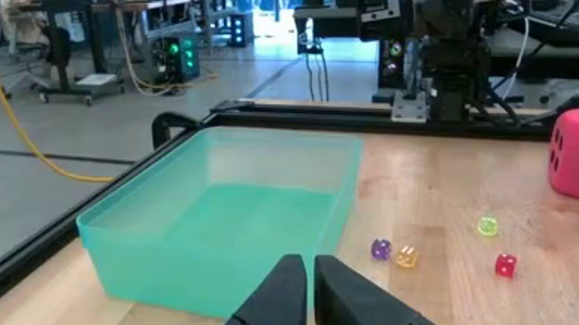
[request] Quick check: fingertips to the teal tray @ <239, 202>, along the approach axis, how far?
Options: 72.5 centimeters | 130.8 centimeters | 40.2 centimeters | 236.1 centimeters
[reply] 40.2 centimeters
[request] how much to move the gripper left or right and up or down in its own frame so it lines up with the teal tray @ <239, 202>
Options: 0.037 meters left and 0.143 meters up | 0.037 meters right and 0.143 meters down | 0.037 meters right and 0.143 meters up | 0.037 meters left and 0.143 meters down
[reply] 0.037 meters left and 0.143 meters down
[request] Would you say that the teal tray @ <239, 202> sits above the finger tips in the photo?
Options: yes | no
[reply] yes
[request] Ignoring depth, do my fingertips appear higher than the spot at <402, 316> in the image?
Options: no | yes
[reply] yes
